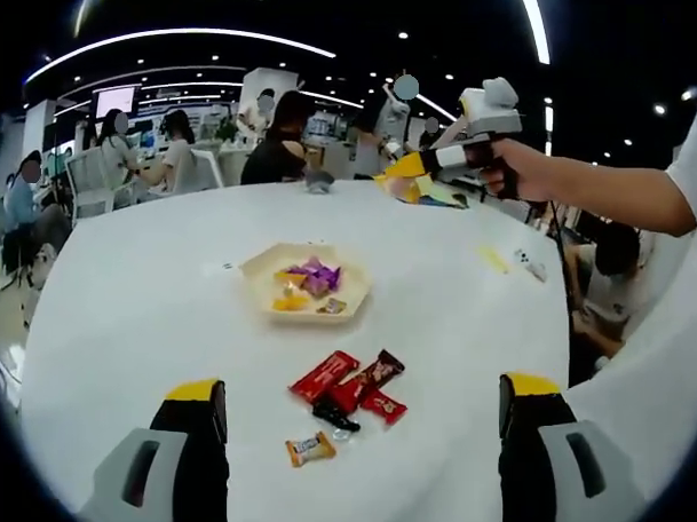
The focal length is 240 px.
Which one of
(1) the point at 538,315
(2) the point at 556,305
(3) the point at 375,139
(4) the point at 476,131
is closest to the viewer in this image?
(4) the point at 476,131

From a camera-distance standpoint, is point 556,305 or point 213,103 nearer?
point 556,305

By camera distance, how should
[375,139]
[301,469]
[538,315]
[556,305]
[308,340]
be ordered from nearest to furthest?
1. [301,469]
2. [308,340]
3. [538,315]
4. [556,305]
5. [375,139]

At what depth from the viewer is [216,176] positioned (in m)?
0.84

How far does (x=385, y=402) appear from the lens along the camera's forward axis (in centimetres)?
22.1

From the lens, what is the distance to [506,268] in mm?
620

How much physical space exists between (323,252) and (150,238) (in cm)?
43.6

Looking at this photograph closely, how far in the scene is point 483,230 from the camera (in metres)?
0.94

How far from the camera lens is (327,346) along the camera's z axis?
0.30m

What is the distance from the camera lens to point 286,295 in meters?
0.34

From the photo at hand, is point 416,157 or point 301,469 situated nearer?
point 301,469

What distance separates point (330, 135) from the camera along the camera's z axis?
512.8 cm

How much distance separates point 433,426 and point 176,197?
97.9 cm

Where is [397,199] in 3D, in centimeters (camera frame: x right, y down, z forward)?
(22.3, -28.1, 107.2)

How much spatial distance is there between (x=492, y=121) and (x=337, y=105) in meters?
5.94

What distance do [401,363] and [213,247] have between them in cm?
42.3

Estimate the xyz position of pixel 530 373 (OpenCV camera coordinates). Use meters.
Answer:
(0.290, 0.179, 0.275)

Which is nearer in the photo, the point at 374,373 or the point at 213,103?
the point at 374,373

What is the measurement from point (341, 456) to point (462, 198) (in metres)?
1.68

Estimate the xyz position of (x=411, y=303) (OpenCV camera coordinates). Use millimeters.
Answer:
(108, 74, 403)

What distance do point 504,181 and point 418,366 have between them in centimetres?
26.3

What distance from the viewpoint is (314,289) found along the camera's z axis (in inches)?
14.57

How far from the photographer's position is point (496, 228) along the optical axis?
3.388 feet
